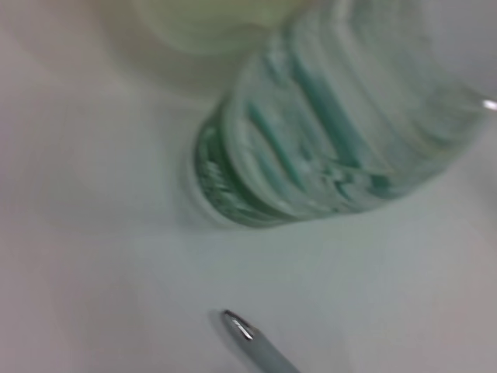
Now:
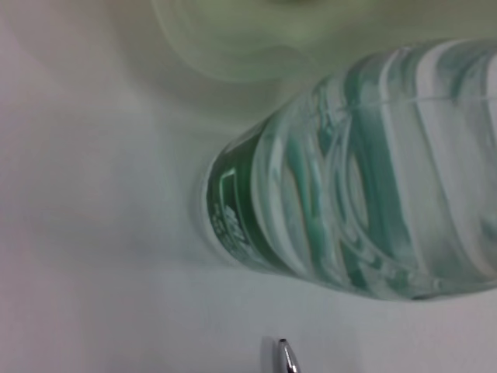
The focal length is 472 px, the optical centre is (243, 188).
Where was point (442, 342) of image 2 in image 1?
[420, 288]
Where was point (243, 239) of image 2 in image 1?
[227, 189]
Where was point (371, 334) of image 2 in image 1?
[354, 284]
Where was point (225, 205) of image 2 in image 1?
[207, 161]
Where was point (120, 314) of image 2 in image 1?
[126, 276]
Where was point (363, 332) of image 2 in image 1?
[346, 283]
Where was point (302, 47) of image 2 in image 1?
[272, 31]
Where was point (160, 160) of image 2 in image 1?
[151, 138]
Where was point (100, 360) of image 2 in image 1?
[110, 318]
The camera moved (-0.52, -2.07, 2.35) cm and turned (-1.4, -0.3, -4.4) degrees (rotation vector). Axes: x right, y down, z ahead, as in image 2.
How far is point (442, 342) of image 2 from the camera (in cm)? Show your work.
Same point in image 1: (420, 288)
Lens distortion: small
With the camera's turn undone = (420, 288) rotated by (1.4, 0.3, 4.4) degrees = (414, 290)
Shift in y = 290 − 342 = -52 px
Pixels from centre = 290 − 188 = 102 px
Depth = (focal length × move down − pixels from centre × move ahead) ÷ shift = (472 × (-2.07) − 102 × 2.35) ÷ (-52) = (-977.04 − 239.7) ÷ (-52) = -1216.74 ÷ (-52) = 23.4 cm
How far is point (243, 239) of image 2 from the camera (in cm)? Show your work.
Same point in image 1: (227, 189)
Lens distortion: small
With the camera's turn undone = (227, 189) rotated by (1.4, 0.3, 4.4) degrees = (230, 176)
Shift in y = 176 − 239 = -63 px
Pixels from centre = 176 − 188 = -12 px
Depth = (focal length × move down − pixels from centre × move ahead) ÷ shift = (472 × (-2.07) − (-12) × 2.35) ÷ (-63) = (-977.04 − (-28.2)) ÷ (-63) = -948.84 ÷ (-63) = 15.1 cm
